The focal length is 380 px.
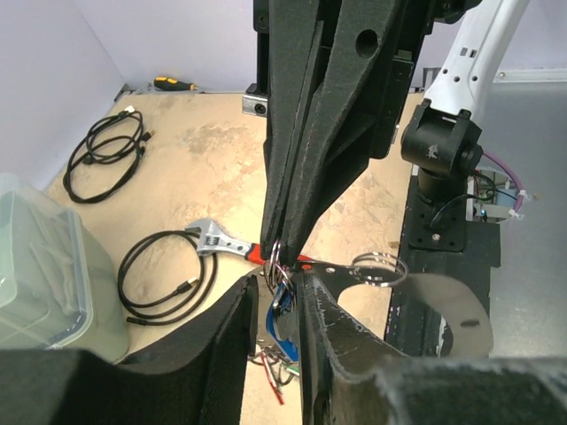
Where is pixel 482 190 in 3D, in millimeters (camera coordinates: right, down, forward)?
(278, -30, 521)

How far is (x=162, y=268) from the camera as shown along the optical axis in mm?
596

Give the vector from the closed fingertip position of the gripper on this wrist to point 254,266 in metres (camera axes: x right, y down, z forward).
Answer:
(-0.040, 0.054, 0.408)

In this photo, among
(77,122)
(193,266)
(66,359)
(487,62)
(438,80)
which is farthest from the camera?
(77,122)

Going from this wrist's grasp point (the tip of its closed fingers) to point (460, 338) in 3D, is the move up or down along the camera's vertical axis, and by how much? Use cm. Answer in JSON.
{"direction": "down", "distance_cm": 11.6}

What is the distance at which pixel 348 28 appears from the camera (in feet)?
0.429

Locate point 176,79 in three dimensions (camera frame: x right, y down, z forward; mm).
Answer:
(-259, -324, 939)

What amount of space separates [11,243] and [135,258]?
0.733ft

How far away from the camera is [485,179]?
52.7 cm

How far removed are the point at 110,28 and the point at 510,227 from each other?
904 mm

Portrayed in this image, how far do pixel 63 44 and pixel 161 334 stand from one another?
2.239 ft

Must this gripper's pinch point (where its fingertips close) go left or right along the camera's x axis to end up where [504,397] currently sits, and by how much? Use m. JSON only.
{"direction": "right", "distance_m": 0.020}

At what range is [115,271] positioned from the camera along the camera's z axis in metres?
0.615

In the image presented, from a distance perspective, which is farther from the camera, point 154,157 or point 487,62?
point 154,157

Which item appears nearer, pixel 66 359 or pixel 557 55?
pixel 66 359

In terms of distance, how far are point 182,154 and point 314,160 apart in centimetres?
66.1

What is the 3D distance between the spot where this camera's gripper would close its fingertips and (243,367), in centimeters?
5.3

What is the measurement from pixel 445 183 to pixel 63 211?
51.9cm

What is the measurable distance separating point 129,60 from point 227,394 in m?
1.017

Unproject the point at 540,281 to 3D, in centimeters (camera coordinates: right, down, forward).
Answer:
(30.3, 8.1, 43.4)

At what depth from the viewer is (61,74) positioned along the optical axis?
838mm

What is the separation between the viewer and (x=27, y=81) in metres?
0.773

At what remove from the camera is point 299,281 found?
0.137m

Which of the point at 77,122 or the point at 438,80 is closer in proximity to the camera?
the point at 438,80

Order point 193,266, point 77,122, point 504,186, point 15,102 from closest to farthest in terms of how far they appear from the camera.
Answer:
point 504,186
point 193,266
point 15,102
point 77,122

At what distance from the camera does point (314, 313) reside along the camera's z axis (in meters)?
0.101

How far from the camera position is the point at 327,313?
101mm
